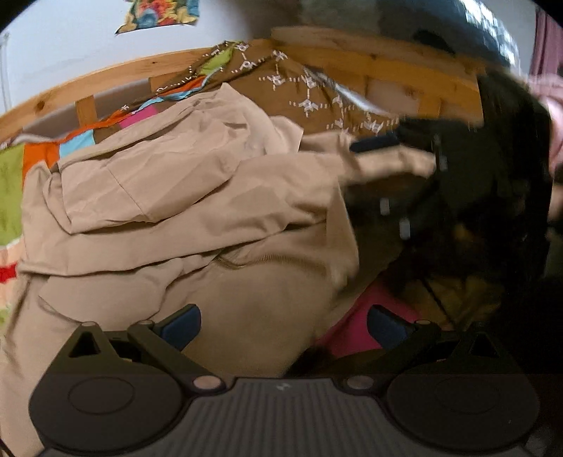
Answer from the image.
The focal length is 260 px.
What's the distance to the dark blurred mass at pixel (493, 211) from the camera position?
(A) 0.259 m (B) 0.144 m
(B)
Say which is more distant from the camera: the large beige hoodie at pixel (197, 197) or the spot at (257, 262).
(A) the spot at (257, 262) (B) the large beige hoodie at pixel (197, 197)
(B)
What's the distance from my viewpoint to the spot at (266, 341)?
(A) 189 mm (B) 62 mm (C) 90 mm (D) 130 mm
(A)
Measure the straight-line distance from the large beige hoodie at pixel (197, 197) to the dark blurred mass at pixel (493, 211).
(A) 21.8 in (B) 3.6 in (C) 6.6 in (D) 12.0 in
(D)
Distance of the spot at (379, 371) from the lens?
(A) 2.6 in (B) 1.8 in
(A)
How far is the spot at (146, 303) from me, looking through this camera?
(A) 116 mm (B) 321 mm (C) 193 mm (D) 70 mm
(C)
